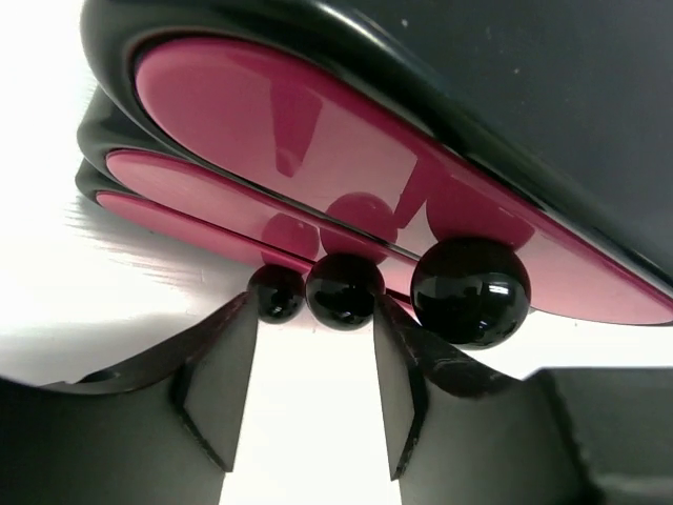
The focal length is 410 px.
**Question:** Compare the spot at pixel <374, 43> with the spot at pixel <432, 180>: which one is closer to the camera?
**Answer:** The spot at pixel <374, 43>

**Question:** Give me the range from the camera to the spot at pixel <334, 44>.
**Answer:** 66 mm

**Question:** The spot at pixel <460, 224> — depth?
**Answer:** 109 mm

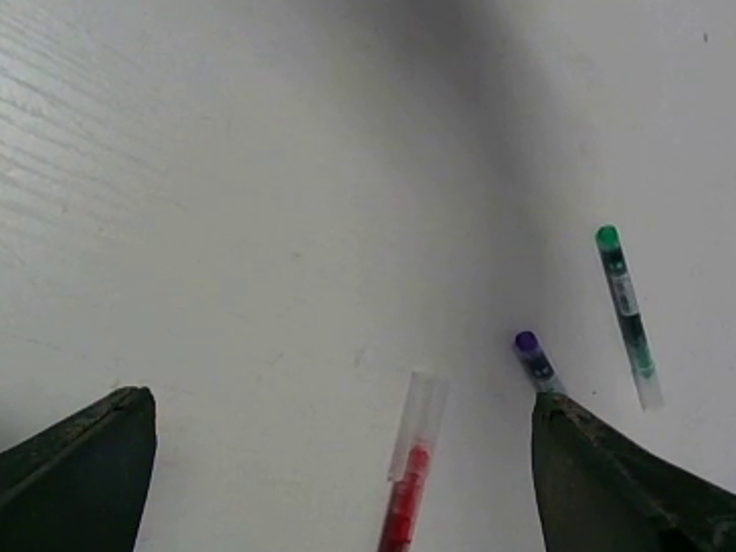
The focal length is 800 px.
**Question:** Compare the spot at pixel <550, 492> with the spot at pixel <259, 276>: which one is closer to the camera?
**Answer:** The spot at pixel <550, 492>

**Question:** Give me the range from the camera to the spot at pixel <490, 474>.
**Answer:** 360 mm

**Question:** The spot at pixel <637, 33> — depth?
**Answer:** 442 mm

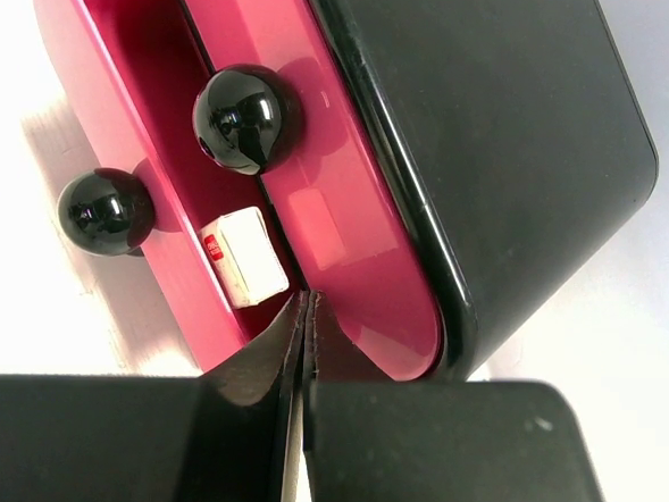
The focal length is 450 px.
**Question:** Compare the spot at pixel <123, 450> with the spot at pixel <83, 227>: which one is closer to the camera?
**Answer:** The spot at pixel <123, 450>

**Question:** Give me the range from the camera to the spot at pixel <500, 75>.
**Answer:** 148 mm

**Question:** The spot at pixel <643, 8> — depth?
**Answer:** 250 mm

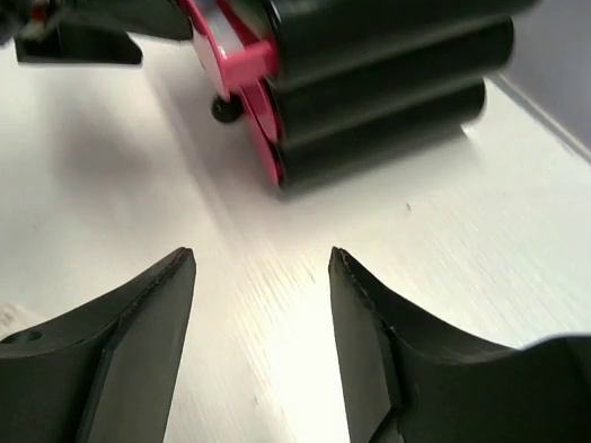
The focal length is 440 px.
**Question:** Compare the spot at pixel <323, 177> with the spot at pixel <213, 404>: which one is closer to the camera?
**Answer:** The spot at pixel <213, 404>

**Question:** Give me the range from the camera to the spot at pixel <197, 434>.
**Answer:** 301 mm

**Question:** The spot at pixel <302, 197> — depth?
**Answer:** 392 mm

